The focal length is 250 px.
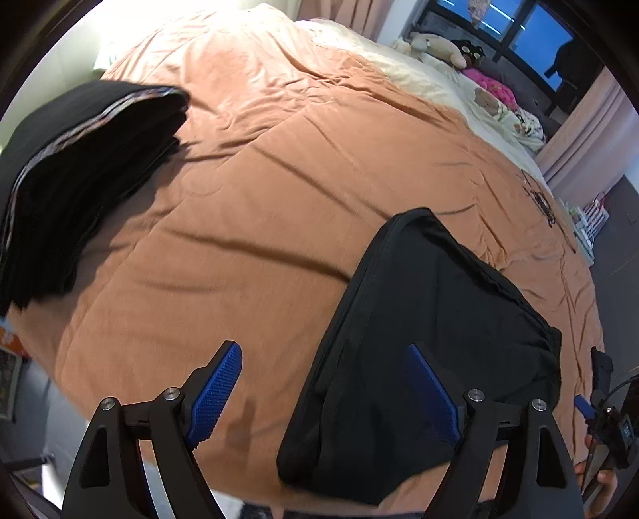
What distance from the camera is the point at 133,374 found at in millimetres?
126

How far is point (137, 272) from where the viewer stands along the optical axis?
0.161 meters

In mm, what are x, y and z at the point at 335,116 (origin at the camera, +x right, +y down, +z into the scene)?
(29, -280, 369)

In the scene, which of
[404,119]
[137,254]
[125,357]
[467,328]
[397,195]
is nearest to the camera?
[125,357]

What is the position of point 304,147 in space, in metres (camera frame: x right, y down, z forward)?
(-0.020, -0.169, 0.294)

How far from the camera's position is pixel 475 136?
0.559 meters

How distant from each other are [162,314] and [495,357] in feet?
0.984

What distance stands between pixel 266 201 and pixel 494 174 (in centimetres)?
57.1

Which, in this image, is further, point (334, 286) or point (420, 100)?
point (420, 100)

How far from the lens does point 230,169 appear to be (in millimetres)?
243

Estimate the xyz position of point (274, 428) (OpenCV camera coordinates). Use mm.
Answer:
(-30, 103, 140)

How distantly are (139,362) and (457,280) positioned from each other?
0.948ft

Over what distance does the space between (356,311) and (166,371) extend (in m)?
0.143

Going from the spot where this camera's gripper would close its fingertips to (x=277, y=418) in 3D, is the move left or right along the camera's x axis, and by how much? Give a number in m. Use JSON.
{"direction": "left", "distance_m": 0.028}

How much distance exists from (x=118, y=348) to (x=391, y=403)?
0.676 feet

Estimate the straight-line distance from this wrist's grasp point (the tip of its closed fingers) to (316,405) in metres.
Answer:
0.053

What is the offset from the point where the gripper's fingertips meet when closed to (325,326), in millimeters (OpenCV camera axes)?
(5, 6, 57)

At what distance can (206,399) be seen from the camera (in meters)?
0.069

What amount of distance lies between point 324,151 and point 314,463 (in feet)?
1.114

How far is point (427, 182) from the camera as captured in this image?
0.344 metres

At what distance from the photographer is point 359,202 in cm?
26.6

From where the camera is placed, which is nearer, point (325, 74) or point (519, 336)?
point (519, 336)

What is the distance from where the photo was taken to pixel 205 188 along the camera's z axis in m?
0.221

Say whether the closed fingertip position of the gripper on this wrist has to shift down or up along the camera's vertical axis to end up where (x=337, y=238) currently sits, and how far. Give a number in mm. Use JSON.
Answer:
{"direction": "up", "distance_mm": 70}

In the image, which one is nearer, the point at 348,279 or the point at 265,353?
the point at 265,353

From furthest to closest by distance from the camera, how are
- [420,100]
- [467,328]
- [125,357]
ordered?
[420,100] > [467,328] > [125,357]

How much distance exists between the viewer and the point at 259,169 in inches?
10.00
